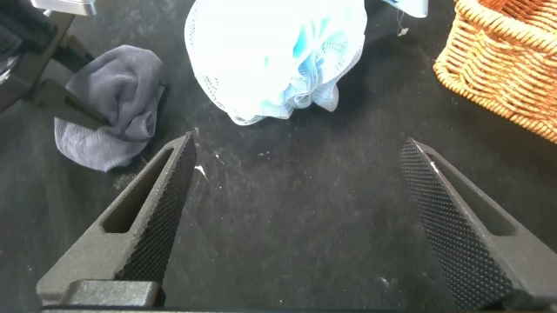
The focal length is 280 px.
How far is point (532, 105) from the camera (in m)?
0.177
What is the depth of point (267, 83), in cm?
19.9
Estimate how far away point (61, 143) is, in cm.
27.5
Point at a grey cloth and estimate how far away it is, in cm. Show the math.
Position in the image: (115, 83)
Edges: (93, 169), (124, 45)
Apparent span = √((124 − 93)² + (169 − 45)²) = 128 px
Real span ≈ 12.3 cm
Distance from the camera = focal length × real span / apparent span = 280 × 12.3 / 128 = 26.9 cm
